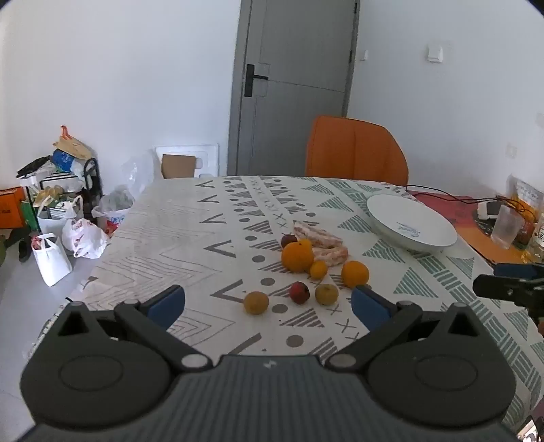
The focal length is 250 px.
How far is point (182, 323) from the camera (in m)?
0.241
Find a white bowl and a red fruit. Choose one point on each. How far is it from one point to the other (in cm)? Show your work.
White bowl: at (416, 227), depth ~ 47.8 cm
Red fruit: at (299, 292), depth ~ 28.3 cm
Difference in the image plane ~ 28.9 cm
Depth difference = 47.8 - 28.3 = 19.5 cm
Distance = sqrt(difference in the image plane**2 + depth difference**2) = sqrt(28.9**2 + 19.5**2) = 34.9 cm
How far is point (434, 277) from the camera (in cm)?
34.7
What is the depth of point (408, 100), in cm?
113.2
